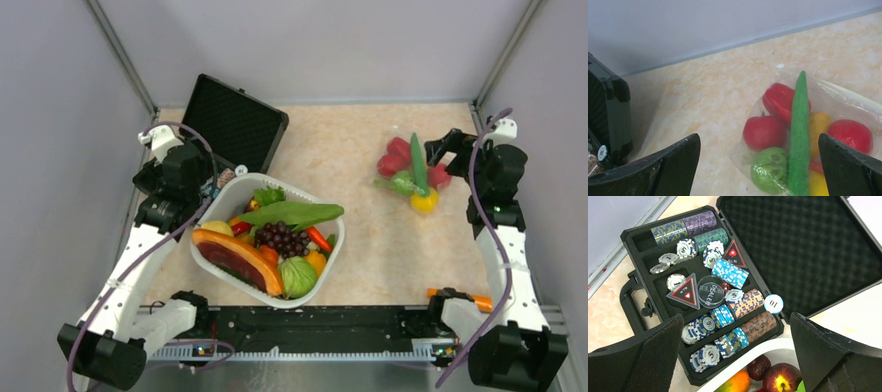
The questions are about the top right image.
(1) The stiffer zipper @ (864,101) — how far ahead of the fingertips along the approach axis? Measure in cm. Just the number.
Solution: 18.5
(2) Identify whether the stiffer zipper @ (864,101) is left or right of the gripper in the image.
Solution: right
